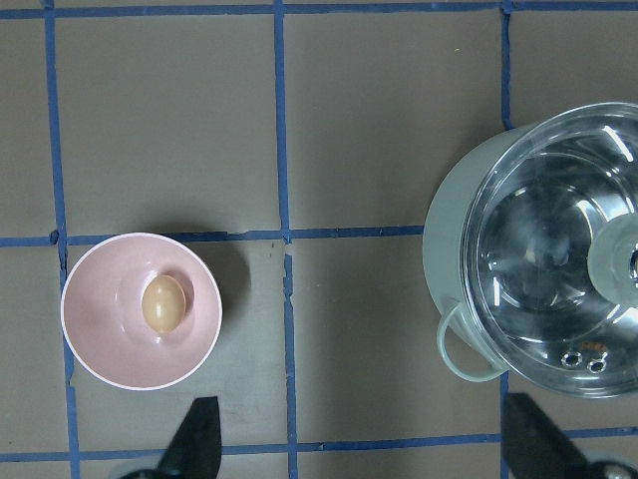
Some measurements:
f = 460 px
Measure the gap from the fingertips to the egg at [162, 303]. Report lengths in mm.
348 millimeters, roughly.
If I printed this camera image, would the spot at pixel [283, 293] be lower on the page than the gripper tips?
No.
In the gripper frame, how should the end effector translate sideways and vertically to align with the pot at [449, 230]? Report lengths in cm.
The sideways and vertical offset from the gripper's axis to the pot at [449, 230] is 10.0 centimeters to the right and 4.1 centimeters up.
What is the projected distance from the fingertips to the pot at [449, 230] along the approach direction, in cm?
25.4 centimeters.
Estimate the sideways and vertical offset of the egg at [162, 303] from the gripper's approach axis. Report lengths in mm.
The alignment correction needed for the egg at [162, 303] in the end effector's frame is 172 millimeters to the left and 37 millimeters down.
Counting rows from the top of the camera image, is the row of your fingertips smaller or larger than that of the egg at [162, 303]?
The row number is larger for the fingertips.
